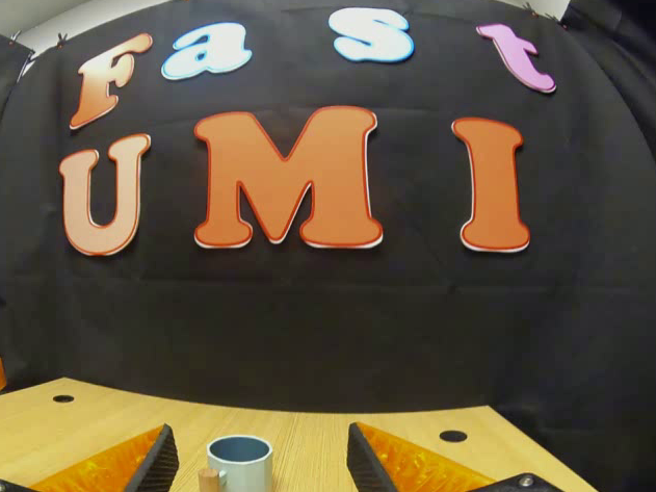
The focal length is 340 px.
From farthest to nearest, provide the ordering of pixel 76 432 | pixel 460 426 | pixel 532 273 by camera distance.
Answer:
pixel 532 273 > pixel 460 426 > pixel 76 432

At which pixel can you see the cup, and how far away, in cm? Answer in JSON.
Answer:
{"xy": [239, 473], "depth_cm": 25.4}

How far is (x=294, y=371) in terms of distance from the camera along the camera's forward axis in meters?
0.617

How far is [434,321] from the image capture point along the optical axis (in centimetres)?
61.2

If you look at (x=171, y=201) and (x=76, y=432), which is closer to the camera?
(x=76, y=432)

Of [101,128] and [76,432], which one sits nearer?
[76,432]

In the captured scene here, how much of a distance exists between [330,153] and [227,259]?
1.004 feet

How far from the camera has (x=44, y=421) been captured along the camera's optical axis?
0.359 metres

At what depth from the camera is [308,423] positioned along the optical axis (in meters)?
0.553

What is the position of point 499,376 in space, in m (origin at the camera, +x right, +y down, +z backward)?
(0.392, 0.295, -0.605)

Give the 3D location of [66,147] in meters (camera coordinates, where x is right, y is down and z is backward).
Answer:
(-0.655, -0.329, -0.636)

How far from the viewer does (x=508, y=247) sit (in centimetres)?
60.6

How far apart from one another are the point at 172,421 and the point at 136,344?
23.1 cm

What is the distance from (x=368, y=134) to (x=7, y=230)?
2.917 ft

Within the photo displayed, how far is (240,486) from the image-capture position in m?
0.251

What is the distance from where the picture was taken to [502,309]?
23.86 inches

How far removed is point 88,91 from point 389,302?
97.1cm

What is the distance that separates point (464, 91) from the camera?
2.071 ft
